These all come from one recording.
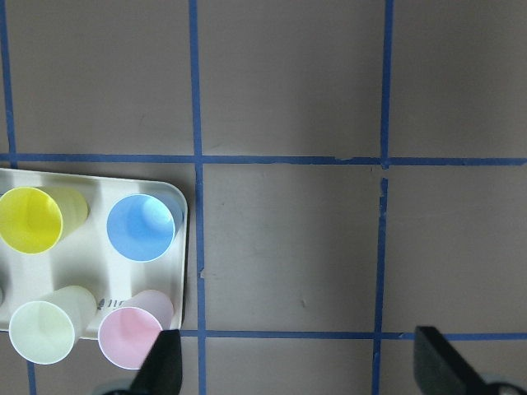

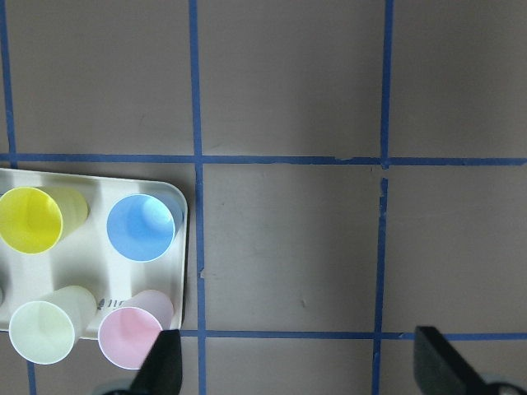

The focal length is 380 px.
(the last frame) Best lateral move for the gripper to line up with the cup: left.
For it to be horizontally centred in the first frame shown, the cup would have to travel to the right.
